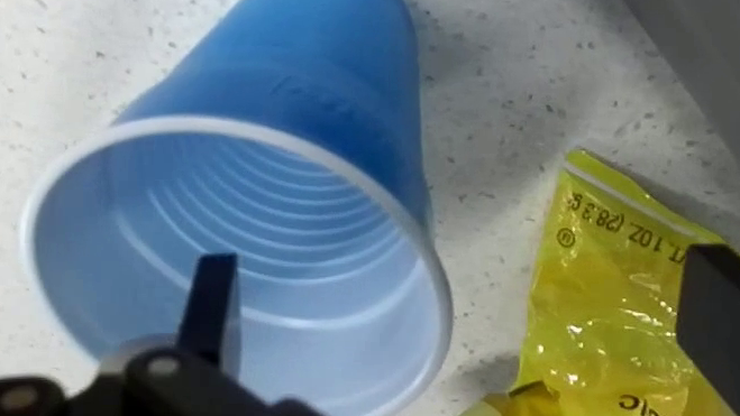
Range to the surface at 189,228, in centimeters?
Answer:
Maybe 22.2 centimeters.
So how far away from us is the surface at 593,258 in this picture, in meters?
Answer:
Around 0.270 meters.
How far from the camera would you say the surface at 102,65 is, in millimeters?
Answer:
Its depth is about 281 millimeters.
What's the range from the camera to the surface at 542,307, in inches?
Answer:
Somewhere near 11.0 inches.
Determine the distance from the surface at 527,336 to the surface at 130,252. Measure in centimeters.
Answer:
That's roughly 14.3 centimeters.
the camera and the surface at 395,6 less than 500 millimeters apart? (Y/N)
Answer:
Y
